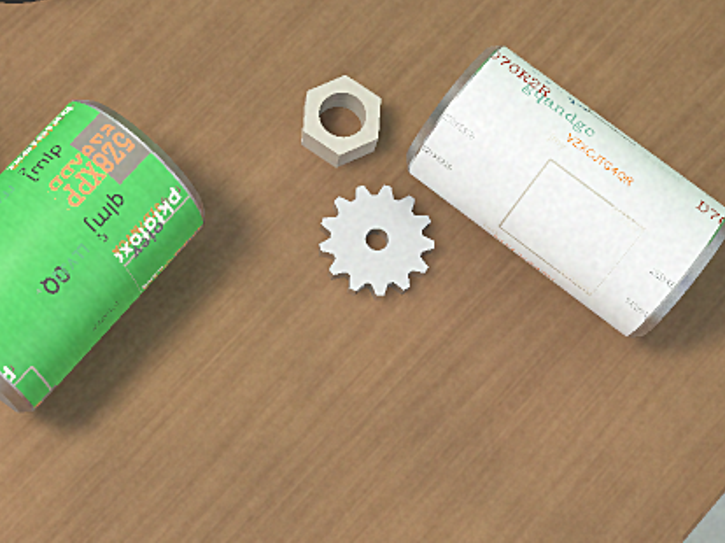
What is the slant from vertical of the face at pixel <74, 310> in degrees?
41°
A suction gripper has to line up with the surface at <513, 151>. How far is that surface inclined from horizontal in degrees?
22°
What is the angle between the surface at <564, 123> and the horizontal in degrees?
18°
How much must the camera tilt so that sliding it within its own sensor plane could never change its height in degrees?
16°
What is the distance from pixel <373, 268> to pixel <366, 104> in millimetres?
72 mm
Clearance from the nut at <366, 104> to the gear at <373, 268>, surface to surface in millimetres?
14 mm
